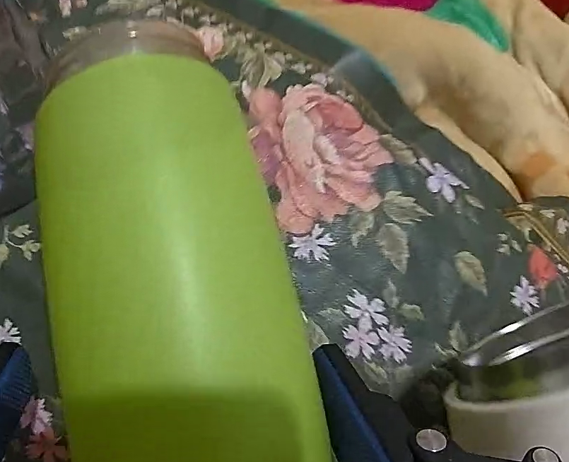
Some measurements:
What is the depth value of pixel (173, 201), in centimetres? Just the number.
7.9
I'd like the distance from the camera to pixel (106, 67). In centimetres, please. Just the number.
8.8
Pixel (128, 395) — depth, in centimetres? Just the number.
6.8
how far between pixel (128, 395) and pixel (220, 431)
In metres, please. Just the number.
0.017
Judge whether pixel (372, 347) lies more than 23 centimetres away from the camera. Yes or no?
no
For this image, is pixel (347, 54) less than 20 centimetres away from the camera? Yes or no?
no
